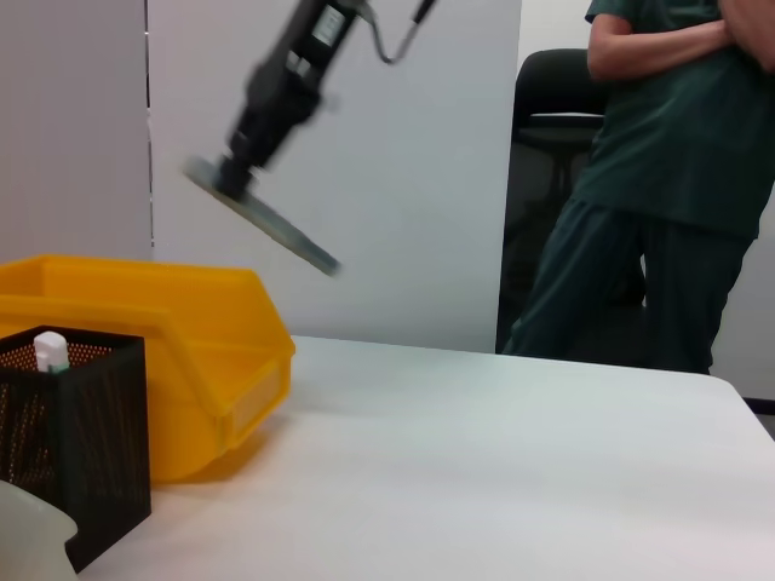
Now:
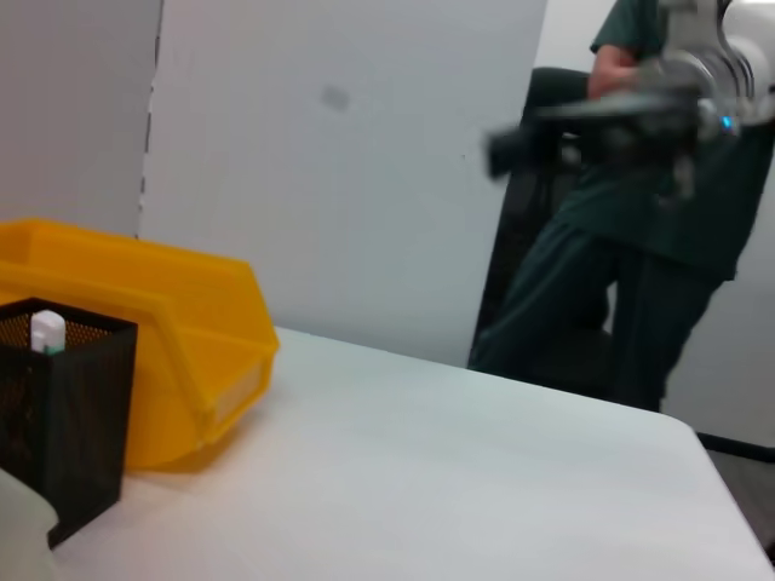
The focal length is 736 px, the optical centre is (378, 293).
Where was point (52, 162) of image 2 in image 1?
[57, 201]
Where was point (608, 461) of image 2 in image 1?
[643, 425]
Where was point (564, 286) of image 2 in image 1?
[591, 265]
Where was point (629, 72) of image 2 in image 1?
[627, 38]
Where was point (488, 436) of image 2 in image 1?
[517, 414]
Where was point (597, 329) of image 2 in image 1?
[634, 307]
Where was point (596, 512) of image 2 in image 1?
[633, 474]
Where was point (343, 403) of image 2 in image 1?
[368, 400]
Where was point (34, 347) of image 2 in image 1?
[40, 368]
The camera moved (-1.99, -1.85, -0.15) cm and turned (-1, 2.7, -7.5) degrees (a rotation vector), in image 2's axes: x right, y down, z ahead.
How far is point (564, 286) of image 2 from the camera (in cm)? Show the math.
Same point in image 1: (591, 265)
Lens distortion: small
Without the rotation = (591, 265) rotated by (1, -2.7, 7.5) degrees = (557, 278)
Disparity in y = 278 − 286 = -8 px, too small to triangulate
Estimated depth ≈ 163.0 cm
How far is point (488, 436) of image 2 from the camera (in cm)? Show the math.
Same point in image 1: (517, 414)
Lens distortion: small
Without the rotation = (517, 414) rotated by (1, -2.7, 7.5) degrees = (465, 415)
Disparity in x = 465 − 488 = -23 px
Pixels from centre = 465 − 378 = 87 px
Depth = (focal length × move right − pixels from centre × move ahead) ÷ disparity = (736 × (-1.99) − 87 × (-0.15)) ÷ (-23) = (-1464.64 − (-13.05)) ÷ (-23) = -1451.59 ÷ (-23) = 63.1 cm
